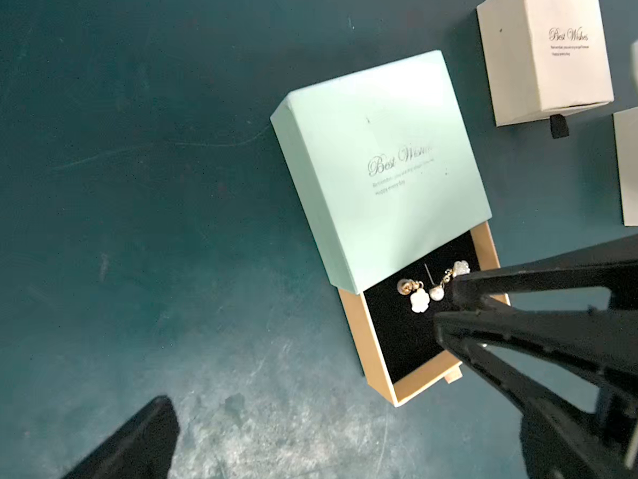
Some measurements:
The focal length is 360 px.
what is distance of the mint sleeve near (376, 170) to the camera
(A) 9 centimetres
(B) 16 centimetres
(B)
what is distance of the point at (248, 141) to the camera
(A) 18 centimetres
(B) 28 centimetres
(A)
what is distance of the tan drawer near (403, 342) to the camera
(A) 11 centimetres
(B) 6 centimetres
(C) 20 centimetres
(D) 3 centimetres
(C)
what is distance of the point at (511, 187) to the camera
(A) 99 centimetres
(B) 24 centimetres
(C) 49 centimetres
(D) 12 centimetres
(B)
